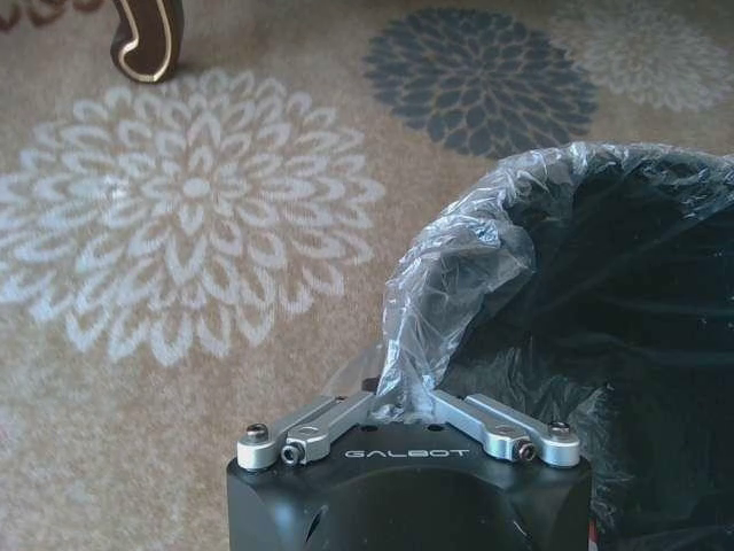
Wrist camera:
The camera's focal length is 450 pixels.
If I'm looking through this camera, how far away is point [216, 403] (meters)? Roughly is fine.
approx. 0.42m
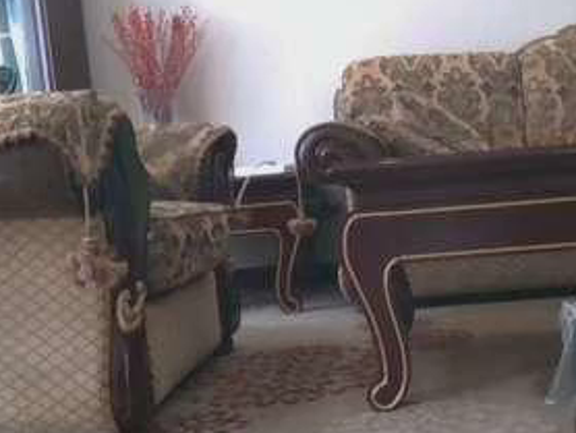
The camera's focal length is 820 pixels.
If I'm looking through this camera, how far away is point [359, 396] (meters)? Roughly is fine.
approx. 1.77m
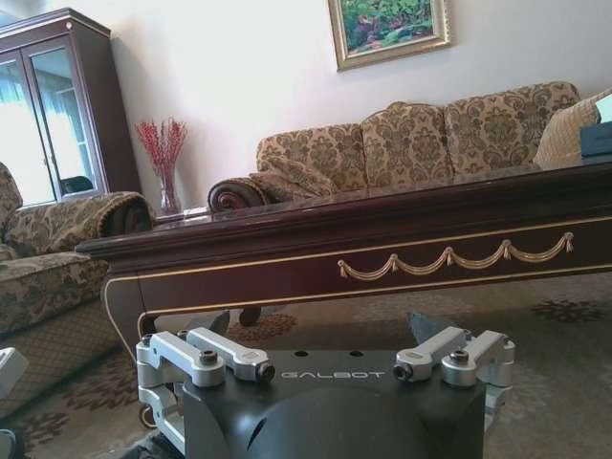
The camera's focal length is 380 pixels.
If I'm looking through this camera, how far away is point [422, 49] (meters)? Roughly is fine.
approx. 2.59m
